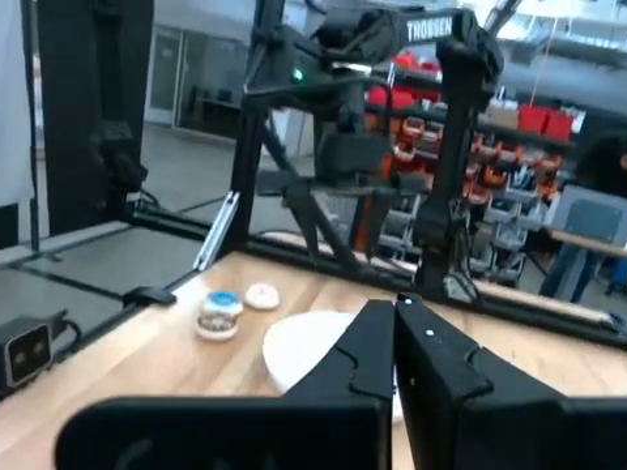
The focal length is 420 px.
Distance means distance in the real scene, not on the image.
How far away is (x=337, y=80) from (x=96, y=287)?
222.2 centimetres

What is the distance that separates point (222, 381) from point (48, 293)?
82.11 inches

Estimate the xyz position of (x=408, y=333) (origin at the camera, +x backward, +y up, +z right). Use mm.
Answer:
(-80, -19, 18)

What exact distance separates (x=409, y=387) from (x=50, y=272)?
2.672 m

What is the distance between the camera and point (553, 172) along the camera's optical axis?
203.4 cm

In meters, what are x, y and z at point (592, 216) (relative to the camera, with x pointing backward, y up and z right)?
(-1.939, 0.093, 1.362)

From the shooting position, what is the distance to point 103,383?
40.5 cm

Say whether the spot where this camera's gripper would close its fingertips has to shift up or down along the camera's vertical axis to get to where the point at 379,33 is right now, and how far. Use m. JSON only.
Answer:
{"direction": "up", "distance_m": 0.220}

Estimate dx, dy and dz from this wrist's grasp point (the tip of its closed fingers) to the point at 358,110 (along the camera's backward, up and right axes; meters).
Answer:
(-0.317, 0.145, 0.026)

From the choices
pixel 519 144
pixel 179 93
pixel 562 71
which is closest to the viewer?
pixel 519 144

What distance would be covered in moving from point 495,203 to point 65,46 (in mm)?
2407

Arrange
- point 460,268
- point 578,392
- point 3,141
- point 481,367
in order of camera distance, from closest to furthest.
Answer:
point 481,367 < point 578,392 < point 460,268 < point 3,141

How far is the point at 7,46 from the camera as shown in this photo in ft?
6.886

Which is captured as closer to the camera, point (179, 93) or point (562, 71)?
point (562, 71)

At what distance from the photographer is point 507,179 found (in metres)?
2.067

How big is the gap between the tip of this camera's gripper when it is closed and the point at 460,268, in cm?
64.4

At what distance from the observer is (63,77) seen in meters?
2.382

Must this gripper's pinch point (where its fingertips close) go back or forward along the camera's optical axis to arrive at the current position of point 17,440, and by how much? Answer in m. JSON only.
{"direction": "forward", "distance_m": 0.224}

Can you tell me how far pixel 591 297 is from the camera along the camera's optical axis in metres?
3.186

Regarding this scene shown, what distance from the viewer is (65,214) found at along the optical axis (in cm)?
266.1

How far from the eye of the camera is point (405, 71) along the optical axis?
3110mm

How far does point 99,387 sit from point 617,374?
66.4 centimetres

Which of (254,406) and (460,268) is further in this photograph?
(460,268)

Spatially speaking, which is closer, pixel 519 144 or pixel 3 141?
pixel 519 144

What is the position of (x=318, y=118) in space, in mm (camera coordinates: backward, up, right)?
(-429, 118, 6)

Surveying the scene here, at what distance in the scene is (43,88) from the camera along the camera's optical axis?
2298mm

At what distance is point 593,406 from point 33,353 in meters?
0.450
